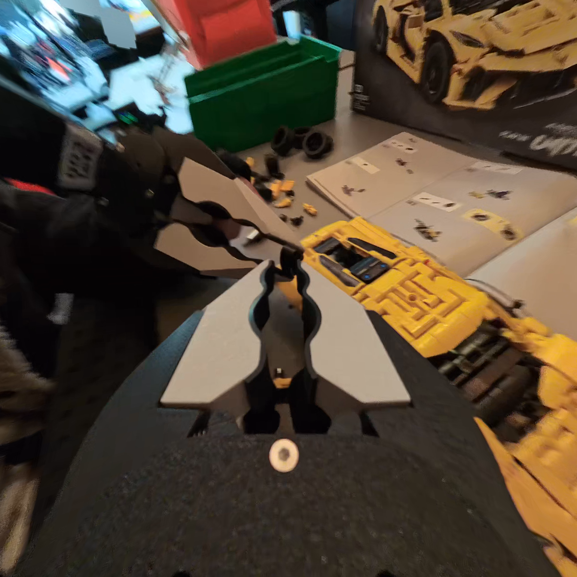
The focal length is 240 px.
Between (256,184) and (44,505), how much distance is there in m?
0.41

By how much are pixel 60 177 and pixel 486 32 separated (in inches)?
18.08

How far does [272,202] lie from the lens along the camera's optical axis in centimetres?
36.9

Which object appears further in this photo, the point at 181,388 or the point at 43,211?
the point at 43,211

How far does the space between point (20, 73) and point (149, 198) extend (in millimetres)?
4300

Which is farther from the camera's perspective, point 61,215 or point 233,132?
point 233,132

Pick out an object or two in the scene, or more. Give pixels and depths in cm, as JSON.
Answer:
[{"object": "white round screw", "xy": [283, 455], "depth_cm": 5.2}]

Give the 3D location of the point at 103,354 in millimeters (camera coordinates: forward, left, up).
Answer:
(239, 183, -66)

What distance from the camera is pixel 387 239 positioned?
0.22m

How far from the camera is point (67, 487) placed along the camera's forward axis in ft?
0.16

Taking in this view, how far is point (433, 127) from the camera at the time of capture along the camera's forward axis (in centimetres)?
38.4

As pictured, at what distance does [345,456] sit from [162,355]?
2.36 inches

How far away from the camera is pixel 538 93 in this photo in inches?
10.85

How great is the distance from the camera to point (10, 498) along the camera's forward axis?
19.5 cm

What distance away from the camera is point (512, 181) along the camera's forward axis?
10.82 inches

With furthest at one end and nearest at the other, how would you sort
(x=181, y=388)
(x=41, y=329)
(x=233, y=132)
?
1. (x=233, y=132)
2. (x=41, y=329)
3. (x=181, y=388)

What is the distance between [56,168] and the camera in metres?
0.14

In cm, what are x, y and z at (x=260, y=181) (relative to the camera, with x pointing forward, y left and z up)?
(40.0, 4.6, 17.7)
